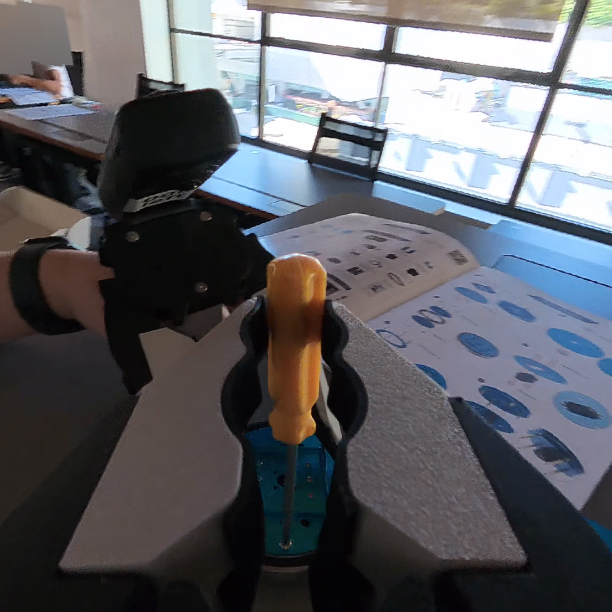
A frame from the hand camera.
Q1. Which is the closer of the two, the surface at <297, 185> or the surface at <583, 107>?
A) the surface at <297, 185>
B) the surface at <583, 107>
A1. A

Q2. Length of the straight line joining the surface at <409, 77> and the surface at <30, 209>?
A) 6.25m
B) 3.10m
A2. B

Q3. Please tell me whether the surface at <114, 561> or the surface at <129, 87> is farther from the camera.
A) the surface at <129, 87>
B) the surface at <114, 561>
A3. A

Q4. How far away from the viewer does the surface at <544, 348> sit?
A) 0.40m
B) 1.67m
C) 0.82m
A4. A

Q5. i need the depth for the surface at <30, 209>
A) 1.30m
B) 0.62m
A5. A

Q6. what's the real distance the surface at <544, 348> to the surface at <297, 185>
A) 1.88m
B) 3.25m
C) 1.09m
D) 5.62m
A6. A

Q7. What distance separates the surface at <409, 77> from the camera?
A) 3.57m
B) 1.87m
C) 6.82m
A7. A

